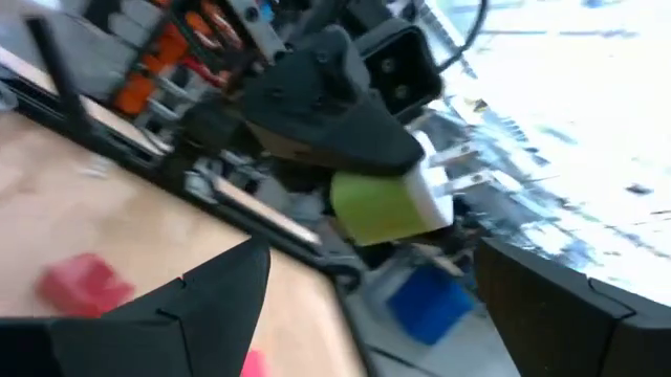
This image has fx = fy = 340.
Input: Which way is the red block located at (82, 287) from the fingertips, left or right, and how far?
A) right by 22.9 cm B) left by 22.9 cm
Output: B
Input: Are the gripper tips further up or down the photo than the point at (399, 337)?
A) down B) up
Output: B
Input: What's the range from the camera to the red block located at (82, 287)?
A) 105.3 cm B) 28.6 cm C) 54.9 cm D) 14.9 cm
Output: B
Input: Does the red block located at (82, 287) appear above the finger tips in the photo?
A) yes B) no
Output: B
